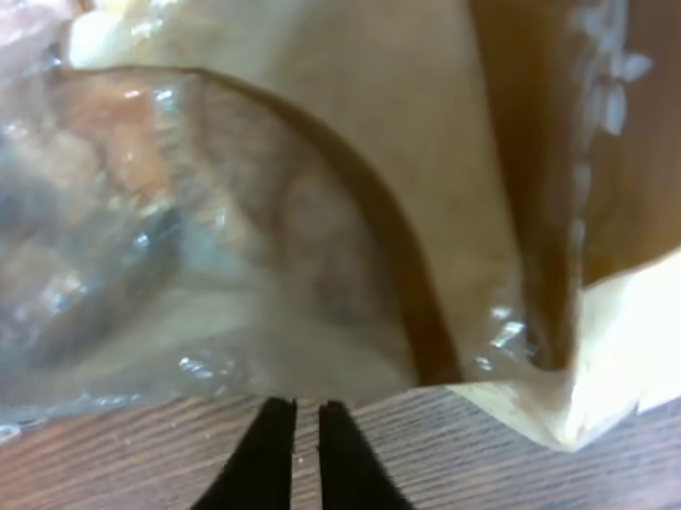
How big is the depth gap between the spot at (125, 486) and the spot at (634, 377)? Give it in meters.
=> 0.033
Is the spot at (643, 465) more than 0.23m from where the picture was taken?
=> no
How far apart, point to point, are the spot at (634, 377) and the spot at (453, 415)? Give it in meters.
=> 0.041
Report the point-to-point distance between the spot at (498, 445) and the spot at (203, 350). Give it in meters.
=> 0.079
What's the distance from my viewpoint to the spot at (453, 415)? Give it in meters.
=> 0.114
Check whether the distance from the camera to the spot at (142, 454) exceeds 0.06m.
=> yes
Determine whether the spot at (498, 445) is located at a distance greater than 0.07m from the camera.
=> yes
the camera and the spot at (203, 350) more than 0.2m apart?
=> no
